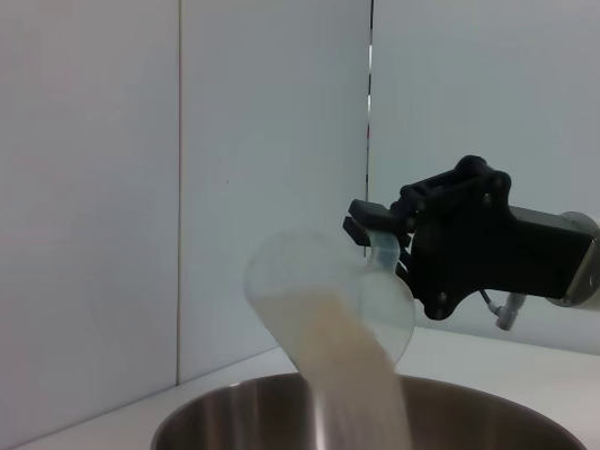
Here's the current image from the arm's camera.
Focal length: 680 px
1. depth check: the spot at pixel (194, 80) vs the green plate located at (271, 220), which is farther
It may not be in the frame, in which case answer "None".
None
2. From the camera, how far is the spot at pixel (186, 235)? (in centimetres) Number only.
69.4
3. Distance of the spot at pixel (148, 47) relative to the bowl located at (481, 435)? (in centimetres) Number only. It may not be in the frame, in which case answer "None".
43.9
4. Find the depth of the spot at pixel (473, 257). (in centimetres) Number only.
41.6
